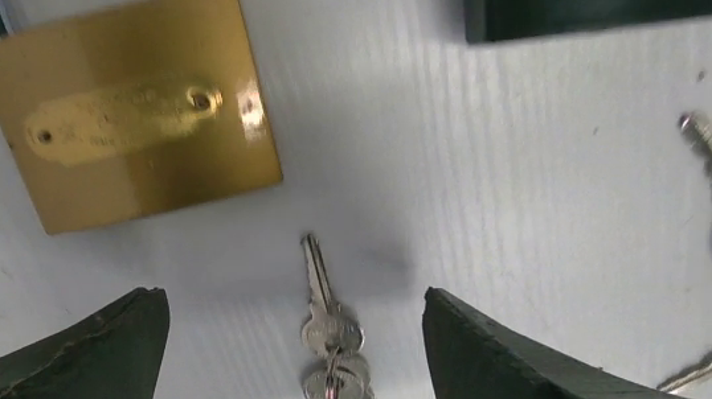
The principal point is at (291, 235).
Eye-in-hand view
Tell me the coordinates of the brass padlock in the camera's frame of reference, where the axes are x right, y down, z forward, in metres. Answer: -0.039, -0.031, 0.123
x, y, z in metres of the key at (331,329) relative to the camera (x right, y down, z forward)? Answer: 0.013, 0.030, 0.165
